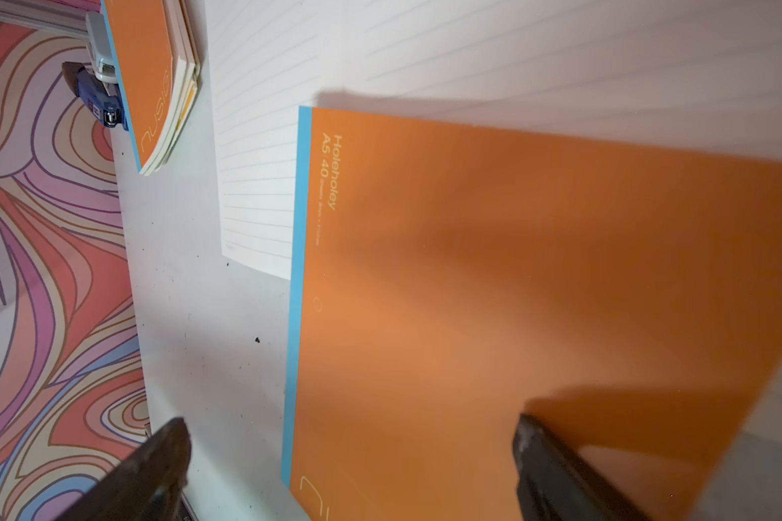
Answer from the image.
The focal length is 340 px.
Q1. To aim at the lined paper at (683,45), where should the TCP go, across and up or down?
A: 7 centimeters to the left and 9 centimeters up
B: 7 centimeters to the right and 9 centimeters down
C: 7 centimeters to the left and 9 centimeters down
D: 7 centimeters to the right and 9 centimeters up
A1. D

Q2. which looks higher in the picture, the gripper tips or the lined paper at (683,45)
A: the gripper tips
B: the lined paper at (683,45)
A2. B

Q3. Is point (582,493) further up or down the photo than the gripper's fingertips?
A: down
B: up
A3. A

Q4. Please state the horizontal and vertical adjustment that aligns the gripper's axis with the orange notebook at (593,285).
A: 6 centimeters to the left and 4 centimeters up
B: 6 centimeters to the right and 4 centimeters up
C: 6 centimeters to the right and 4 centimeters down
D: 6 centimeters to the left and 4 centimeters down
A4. B

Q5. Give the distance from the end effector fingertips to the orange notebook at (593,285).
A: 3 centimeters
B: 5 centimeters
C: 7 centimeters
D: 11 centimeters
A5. C

